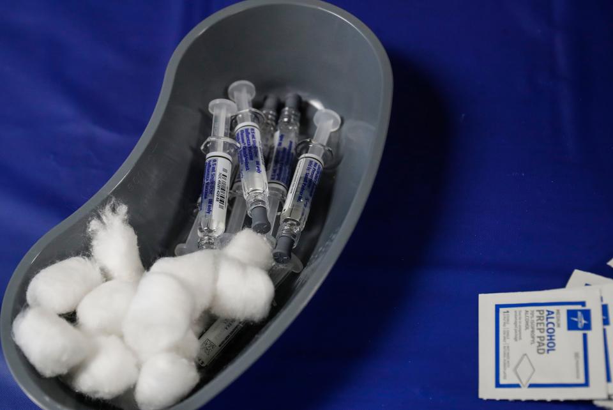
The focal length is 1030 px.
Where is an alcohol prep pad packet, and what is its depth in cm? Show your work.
Pixel: (541, 345)
Endpoints: (479, 347), (603, 343)
Span in pixels = √((603 − 479)² + (347 − 343)²) = 124 px
True span ≈ 6.0 cm
Depth = focal length × true span / span in pixels = 1030 × 6.0 / 124 = 49.8 cm
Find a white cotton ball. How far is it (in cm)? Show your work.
Pixel: (157, 315)
Endpoints: (139, 357), (173, 277)
Span in pixels = √((173 − 139)² + (357 − 277)²) = 87 px
True span ≈ 3.6 cm
Depth = focal length × true span / span in pixels = 1030 × 3.6 / 87 = 42.6 cm
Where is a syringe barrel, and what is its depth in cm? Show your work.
Pixel: (253, 170)
Endpoints: (247, 111), (260, 232)
Span in pixels = √((260 − 247)² + (232 − 111)²) = 122 px
True span ≈ 6.0 cm
Depth = focal length × true span / span in pixels = 1030 × 6.0 / 122 = 50.7 cm
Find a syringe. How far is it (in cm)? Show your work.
Pixel: (304, 183)
Endpoints: (278, 261), (329, 110)
Span in pixels = √((329 − 278)² + (261 − 110)²) = 159 px
True span ≈ 8.0 cm
Depth = focal length × true span / span in pixels = 1030 × 8.0 / 159 = 51.8 cm
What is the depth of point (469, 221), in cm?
54.6
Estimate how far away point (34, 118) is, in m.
0.576
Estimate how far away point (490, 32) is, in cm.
61.8
